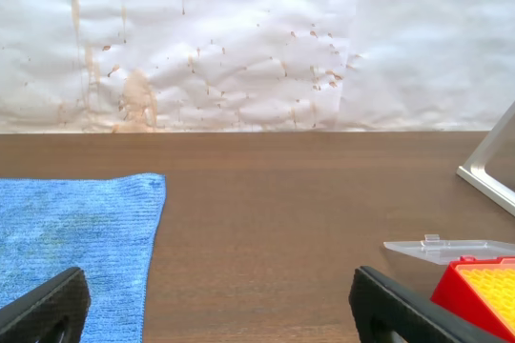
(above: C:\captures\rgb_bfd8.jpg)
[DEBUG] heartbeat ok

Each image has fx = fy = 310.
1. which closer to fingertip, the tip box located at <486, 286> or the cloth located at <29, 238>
the tip box
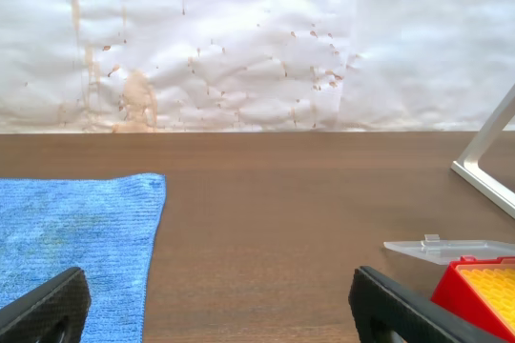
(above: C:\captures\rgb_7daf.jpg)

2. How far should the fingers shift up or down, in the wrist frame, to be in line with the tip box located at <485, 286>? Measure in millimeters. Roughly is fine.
That's 106mm down, gripper frame.
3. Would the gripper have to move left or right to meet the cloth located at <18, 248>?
It's left for the cloth located at <18, 248>.
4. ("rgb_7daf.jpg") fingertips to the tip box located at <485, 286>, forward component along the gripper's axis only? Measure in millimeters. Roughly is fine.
112mm in the pointing direction.
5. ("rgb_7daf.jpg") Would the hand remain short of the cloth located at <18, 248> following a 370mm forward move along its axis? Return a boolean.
False
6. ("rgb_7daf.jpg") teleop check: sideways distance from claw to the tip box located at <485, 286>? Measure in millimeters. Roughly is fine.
201mm right, approximately.
